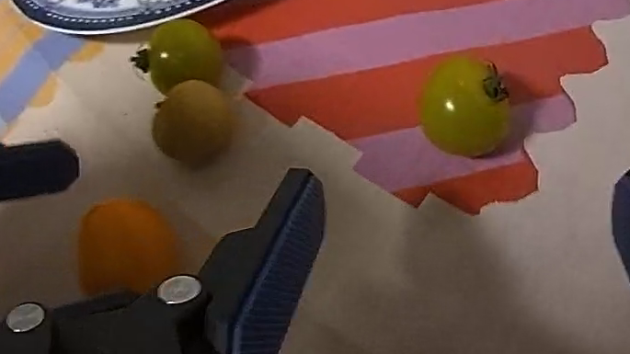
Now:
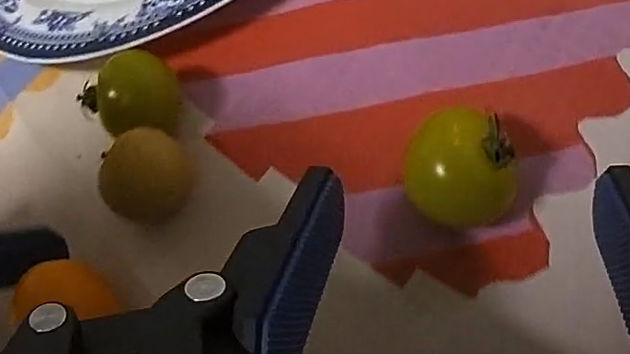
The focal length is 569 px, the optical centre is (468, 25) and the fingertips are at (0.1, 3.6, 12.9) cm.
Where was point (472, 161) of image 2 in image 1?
[475, 97]
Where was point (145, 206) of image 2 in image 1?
[193, 148]
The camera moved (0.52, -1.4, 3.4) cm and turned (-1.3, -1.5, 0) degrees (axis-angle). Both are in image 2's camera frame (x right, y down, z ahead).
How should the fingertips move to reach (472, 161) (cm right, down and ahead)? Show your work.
Same point in image 1: (475, 97)
Lens distortion: small
Corrected for the turn = (475, 97) rotated by (1.3, 1.5, 0) degrees = (490, 84)
Shift in y = 84 - 161 = -77 px
Pixels from centre = 84 - 25 = 59 px
Depth = (focal length × move down - pixels from centre × move ahead) / shift = (569 × (-1.4) - 59 × 3.4) / (-77) = (-796.6 - 200.6) / (-77) = -997.2 / (-77) = 13.0 cm
Right of the camera = (x - centre x) × depth / focal length = (472 - 468) × 13.0 / 569 = 0.1 cm
Down from the camera = (y - centre y) × depth / focal length = (161 - 25) × 13.0 / 569 = 3.1 cm
From the fingertips = (right, down, depth) - fingertips = (0.1, 3.1, 13.0) - (0.1, 3.6, 12.9) = (0.0, -0.5, 0.1) cm
Would closing now pinch that exact spot? yes
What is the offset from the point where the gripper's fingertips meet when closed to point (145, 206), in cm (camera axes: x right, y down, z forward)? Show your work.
Same point in image 1: (193, 148)
Lens distortion: too large to triangulate
Depth ≈ 12.6 cm
Right of the camera ≈ -8.5 cm
Down from the camera ≈ 4.7 cm
From the fingertips = (right, down, depth) - fingertips = (-8.5, 4.7, 12.6) - (0.1, 3.6, 12.9) = (-8.6, 1.1, -0.3) cm
Would closing now pinch that exact spot? no
